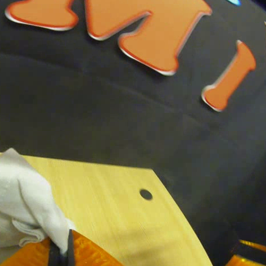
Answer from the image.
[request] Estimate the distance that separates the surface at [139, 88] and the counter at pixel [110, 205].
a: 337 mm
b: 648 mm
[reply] a
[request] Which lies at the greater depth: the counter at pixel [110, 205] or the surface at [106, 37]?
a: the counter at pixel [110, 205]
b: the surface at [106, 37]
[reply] a
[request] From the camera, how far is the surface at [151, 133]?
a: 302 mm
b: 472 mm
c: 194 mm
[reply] b
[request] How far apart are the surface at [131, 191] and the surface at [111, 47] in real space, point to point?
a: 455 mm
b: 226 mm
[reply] a
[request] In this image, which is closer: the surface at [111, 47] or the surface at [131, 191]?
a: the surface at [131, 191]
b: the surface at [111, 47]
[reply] b
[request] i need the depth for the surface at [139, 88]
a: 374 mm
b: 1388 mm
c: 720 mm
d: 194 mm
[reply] a
